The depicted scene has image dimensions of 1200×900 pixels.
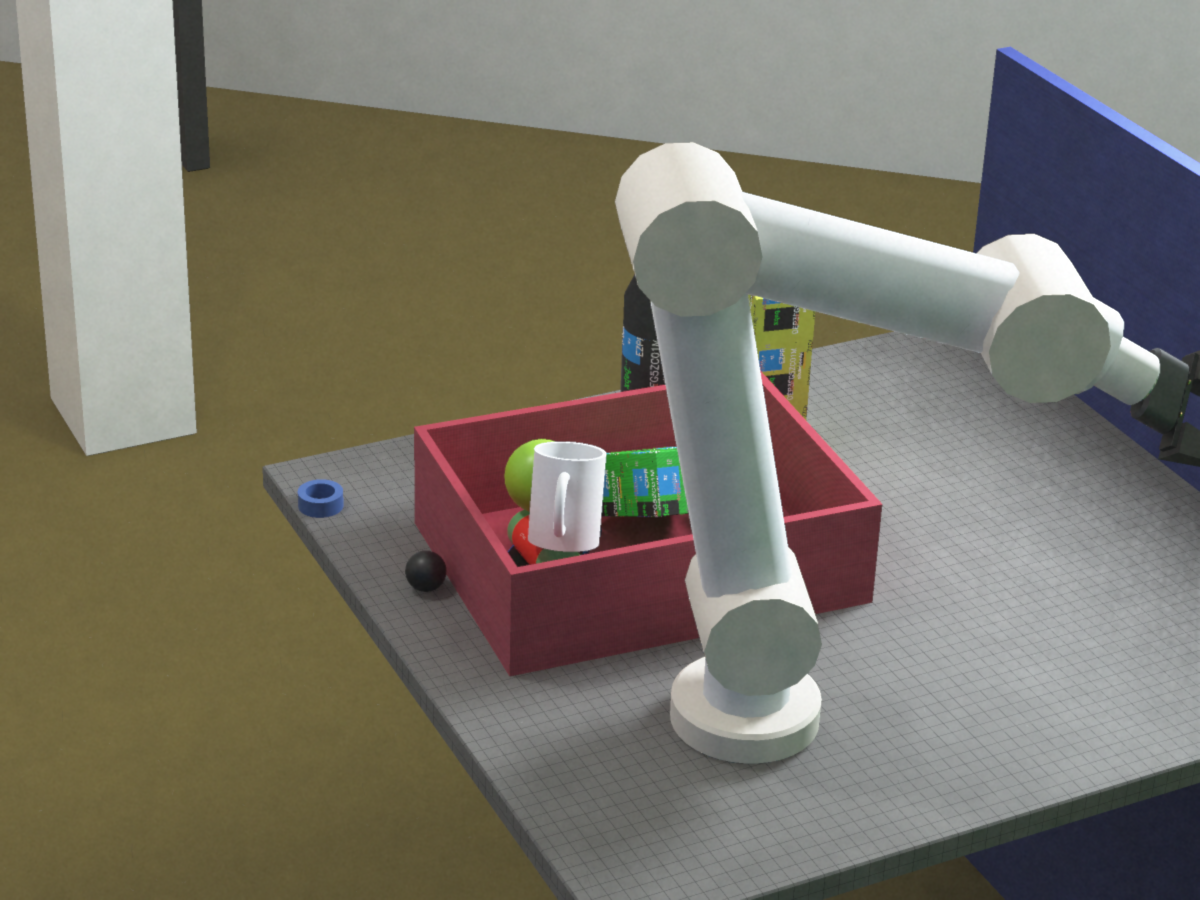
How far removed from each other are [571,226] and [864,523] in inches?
105.14

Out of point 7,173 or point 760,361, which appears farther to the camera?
point 7,173

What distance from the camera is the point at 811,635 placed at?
2.384m

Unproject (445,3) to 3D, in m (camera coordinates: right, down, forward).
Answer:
(-0.331, -0.958, 5.555)

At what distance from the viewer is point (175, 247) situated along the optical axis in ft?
14.020

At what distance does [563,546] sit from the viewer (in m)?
2.597

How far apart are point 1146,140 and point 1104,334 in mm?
659

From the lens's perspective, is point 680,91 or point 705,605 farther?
point 680,91

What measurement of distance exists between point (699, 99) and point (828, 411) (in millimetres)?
2595

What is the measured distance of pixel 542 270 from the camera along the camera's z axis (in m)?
5.050

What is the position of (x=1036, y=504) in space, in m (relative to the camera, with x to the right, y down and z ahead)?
(0.483, 0.060, 2.863)

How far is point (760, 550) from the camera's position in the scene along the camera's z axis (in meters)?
2.354

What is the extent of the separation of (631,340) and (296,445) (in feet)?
5.512

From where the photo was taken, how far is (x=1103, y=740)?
2.490 meters

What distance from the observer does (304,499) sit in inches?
109.80

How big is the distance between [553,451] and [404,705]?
124.9cm

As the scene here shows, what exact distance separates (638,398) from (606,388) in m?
1.844

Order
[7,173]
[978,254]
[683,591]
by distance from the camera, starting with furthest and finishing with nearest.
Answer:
1. [7,173]
2. [683,591]
3. [978,254]

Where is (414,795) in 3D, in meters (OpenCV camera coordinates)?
(-0.260, 0.484, 3.624)

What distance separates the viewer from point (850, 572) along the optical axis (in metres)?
2.652

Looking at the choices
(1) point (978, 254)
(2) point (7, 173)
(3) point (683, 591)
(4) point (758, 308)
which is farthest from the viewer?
(2) point (7, 173)

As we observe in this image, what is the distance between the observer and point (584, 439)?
280.7 centimetres
